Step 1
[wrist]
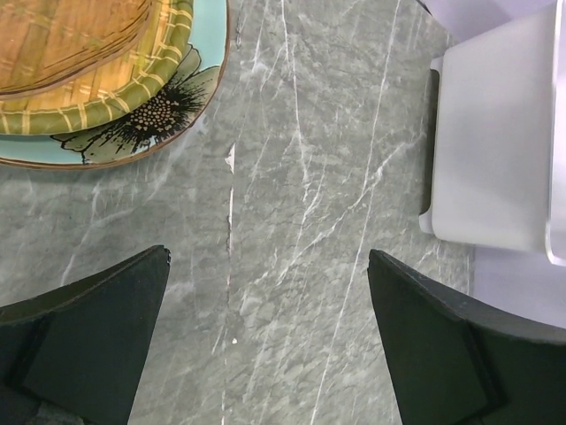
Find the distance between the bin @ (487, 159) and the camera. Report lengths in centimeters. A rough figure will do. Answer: Around 46cm.
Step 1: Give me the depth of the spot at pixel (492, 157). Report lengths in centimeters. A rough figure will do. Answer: Around 45cm.
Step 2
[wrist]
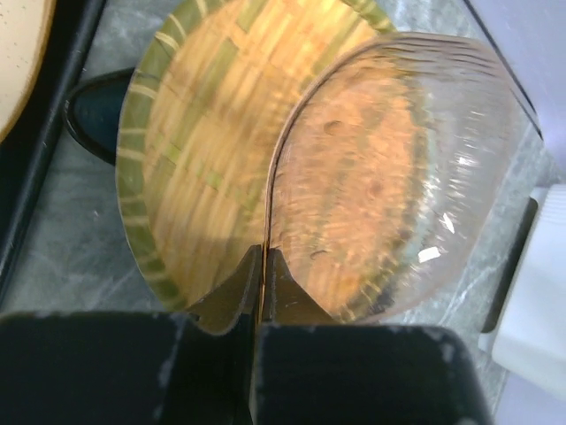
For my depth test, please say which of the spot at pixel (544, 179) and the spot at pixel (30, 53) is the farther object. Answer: The spot at pixel (544, 179).
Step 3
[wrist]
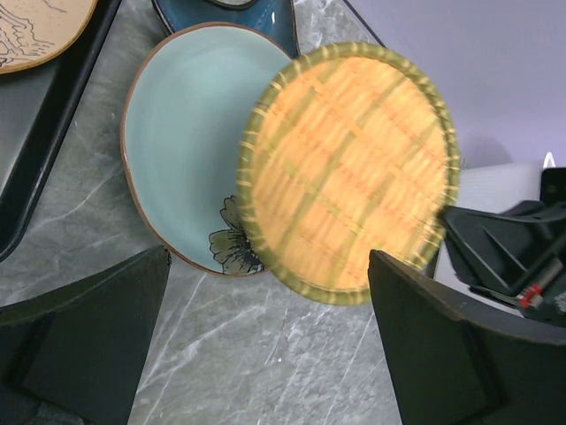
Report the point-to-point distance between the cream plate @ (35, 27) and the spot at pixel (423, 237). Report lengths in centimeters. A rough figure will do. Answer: Around 30cm.
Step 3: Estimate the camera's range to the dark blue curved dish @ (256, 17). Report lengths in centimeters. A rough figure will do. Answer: Around 32cm.
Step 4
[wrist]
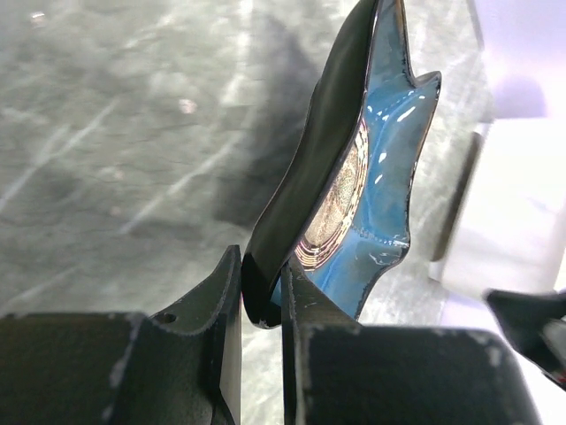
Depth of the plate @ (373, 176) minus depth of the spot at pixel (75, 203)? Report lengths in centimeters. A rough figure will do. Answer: Around 12cm.
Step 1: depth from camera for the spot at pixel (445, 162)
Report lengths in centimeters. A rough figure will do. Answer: Around 50cm.
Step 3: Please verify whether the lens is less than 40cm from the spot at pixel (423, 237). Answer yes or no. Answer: Yes.
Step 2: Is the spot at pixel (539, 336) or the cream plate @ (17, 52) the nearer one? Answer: The cream plate @ (17, 52).
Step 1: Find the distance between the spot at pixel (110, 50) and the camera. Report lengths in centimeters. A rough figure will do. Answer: Around 17cm.
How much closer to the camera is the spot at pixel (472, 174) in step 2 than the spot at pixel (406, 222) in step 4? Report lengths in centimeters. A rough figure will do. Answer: 5cm.
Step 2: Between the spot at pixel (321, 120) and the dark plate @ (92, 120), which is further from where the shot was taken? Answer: The spot at pixel (321, 120).
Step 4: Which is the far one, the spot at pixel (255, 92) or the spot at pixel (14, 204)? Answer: The spot at pixel (255, 92).
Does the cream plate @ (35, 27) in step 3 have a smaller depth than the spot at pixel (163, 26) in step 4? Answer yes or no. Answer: No.
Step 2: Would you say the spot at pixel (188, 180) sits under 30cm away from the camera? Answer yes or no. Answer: Yes.
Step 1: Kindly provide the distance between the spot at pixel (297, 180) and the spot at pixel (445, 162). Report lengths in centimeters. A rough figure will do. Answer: Around 27cm.
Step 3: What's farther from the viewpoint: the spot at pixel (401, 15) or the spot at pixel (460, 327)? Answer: The spot at pixel (401, 15).
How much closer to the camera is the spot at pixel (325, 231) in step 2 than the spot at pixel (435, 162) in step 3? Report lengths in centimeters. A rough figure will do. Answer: 7cm.
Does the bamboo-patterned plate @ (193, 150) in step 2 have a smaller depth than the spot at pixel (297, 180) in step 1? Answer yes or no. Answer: Yes.
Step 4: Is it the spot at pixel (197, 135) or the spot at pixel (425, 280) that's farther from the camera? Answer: The spot at pixel (425, 280).
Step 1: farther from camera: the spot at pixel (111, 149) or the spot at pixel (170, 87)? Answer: The spot at pixel (170, 87).
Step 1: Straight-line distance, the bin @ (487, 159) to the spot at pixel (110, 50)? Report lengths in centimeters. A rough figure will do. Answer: Around 46cm.
